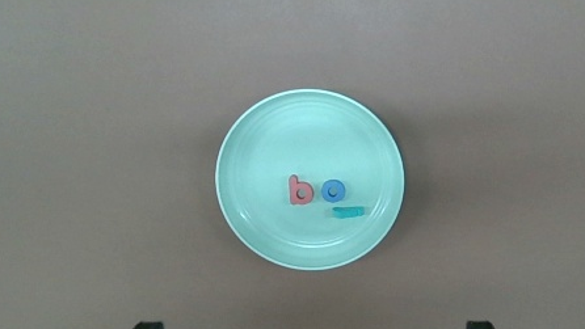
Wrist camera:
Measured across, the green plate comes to 0.198 m.
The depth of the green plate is 0.563 m.
